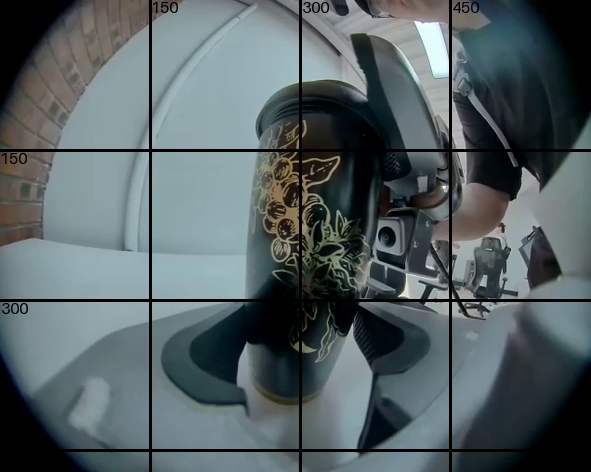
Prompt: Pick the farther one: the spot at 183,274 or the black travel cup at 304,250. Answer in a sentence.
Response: The spot at 183,274 is deeper.

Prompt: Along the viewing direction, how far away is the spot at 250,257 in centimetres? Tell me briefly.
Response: Close to 8.8 centimetres.

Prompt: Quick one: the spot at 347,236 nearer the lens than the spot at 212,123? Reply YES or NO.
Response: YES

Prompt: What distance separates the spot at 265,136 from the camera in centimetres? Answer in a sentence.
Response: It's 7.9 centimetres away.

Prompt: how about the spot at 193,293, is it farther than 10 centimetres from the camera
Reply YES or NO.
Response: YES

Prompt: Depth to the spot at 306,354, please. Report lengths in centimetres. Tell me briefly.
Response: Maybe 7.9 centimetres.

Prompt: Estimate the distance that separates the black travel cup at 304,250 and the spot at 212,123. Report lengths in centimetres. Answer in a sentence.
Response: It comes to 60.1 centimetres.

